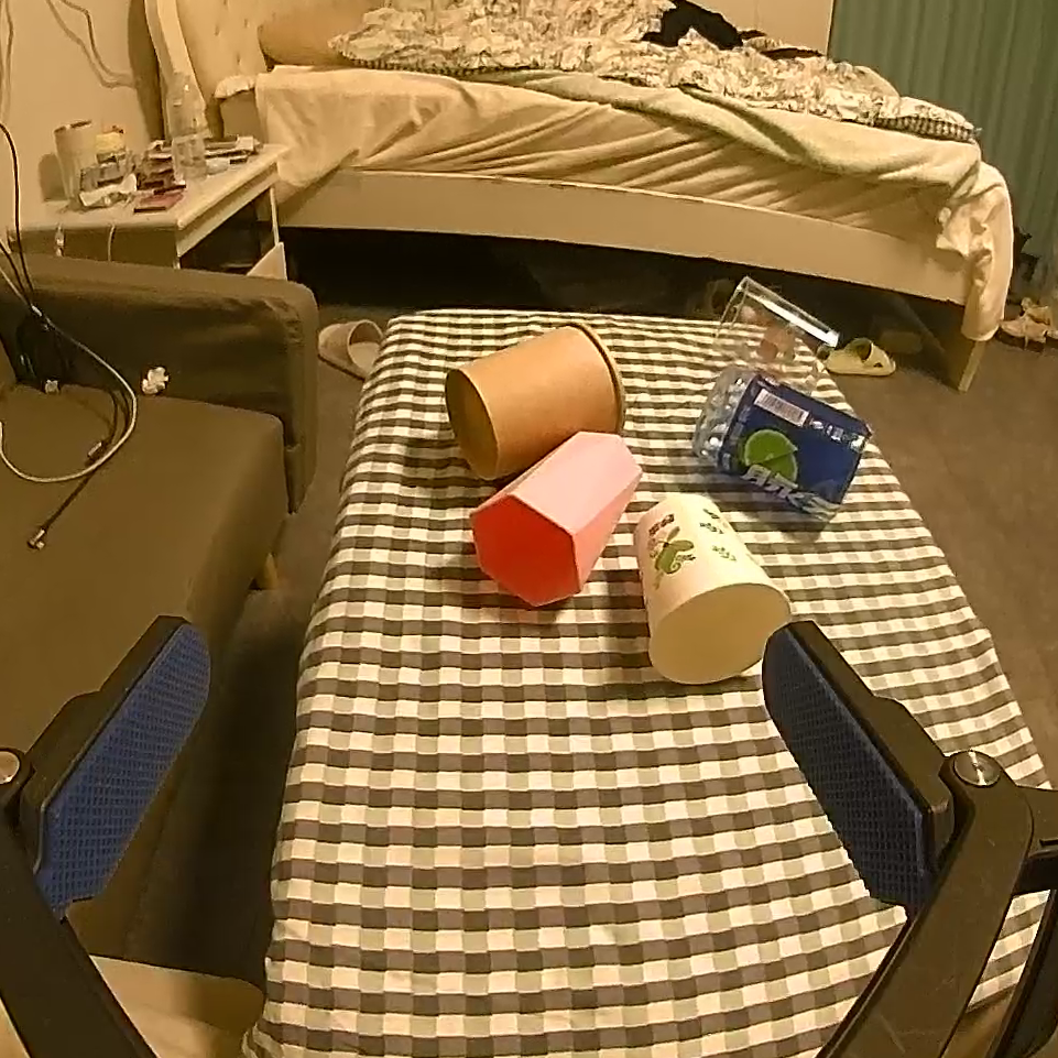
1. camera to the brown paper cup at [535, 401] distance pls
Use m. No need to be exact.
0.40 m
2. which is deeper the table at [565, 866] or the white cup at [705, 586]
the white cup
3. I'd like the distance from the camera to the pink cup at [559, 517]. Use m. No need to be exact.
0.32 m
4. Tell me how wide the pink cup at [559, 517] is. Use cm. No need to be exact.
6 cm
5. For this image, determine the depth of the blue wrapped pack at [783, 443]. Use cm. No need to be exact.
40 cm
